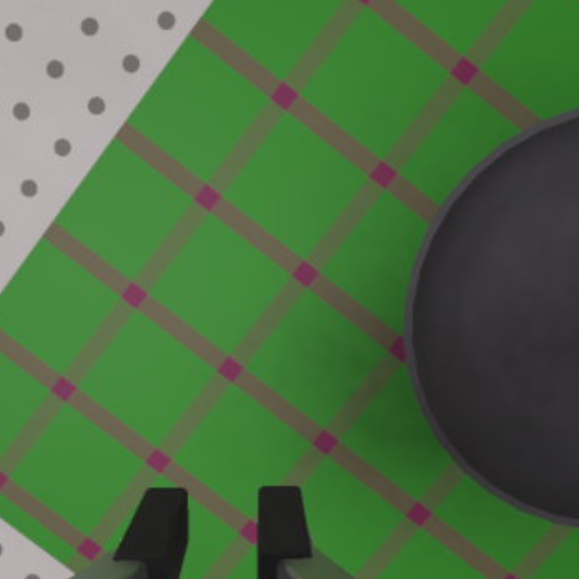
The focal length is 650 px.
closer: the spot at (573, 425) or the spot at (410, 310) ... spot at (410, 310)
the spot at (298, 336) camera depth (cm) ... 26.6
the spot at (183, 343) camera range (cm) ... 26.5
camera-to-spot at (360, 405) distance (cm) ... 26.9
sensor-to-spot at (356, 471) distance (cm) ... 27.1
